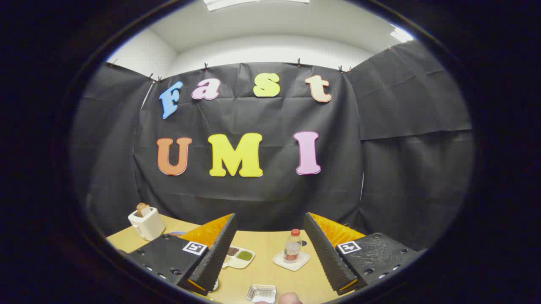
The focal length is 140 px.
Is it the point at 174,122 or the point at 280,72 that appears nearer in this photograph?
the point at 174,122

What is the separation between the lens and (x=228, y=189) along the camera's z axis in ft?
2.548

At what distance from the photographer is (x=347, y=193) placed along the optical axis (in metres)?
0.824

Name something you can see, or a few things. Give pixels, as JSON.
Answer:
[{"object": "white toaster", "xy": [146, 223]}, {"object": "white divided tray", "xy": [240, 256]}, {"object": "white coaster", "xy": [292, 266]}, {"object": "table", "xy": [271, 270]}]

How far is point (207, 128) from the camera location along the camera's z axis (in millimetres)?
808

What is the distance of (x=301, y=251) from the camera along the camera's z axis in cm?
44.5

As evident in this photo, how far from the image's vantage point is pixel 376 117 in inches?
28.28

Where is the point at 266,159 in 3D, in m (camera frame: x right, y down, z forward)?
(-0.045, 0.036, 0.825)

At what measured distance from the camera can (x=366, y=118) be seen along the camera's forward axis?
2.669 feet

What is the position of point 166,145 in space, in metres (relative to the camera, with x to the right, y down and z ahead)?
(-0.781, -0.076, 0.750)

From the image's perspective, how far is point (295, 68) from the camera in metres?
0.932

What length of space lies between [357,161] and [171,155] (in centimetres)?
132.1

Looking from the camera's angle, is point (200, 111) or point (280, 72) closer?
point (200, 111)

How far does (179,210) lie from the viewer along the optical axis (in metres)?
0.713

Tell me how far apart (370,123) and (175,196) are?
151.1 centimetres

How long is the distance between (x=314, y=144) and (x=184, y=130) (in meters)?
0.894

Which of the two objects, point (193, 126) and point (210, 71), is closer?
point (193, 126)

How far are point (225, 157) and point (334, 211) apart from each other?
85.3cm
